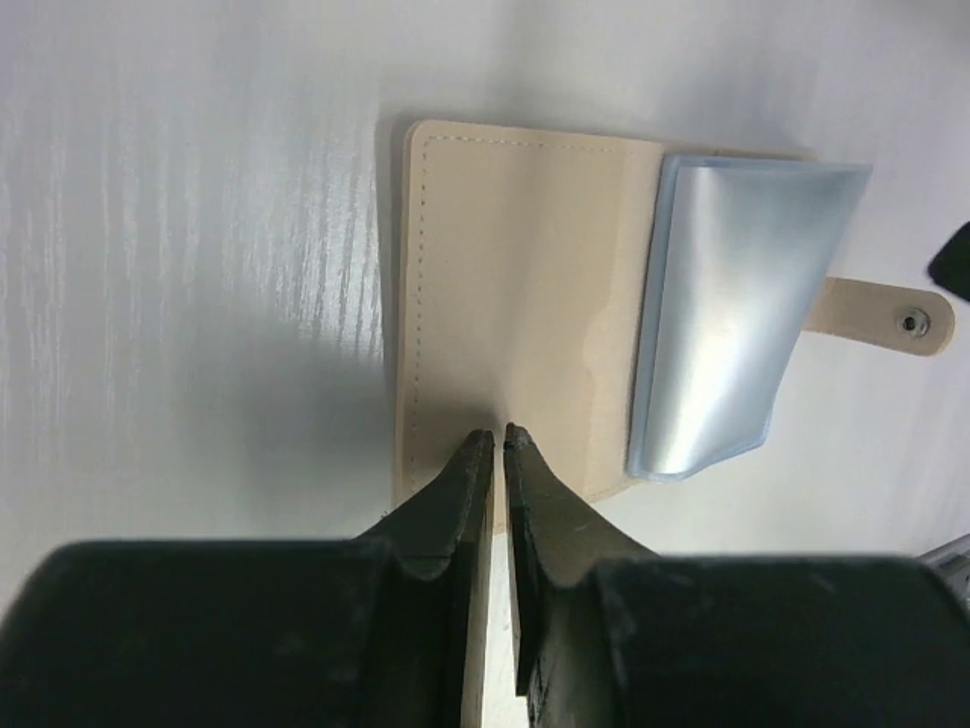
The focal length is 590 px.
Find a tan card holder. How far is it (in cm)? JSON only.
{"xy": [517, 275], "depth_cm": 14.1}
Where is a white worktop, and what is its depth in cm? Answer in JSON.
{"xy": [181, 228], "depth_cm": 10.1}
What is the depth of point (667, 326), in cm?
16.8
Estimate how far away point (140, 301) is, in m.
0.100
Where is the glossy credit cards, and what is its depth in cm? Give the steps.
Location: (728, 319)
Opposite edges: (722, 459), (767, 158)
Size in the image = √((767 − 722)² + (459 − 158)²) = 304 px
Real size ≈ 9.3 cm
Distance from the camera = focal length × real size ÷ size in the image = 590 × 9.3 ÷ 304 = 18.0 cm
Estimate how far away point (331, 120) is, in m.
0.109
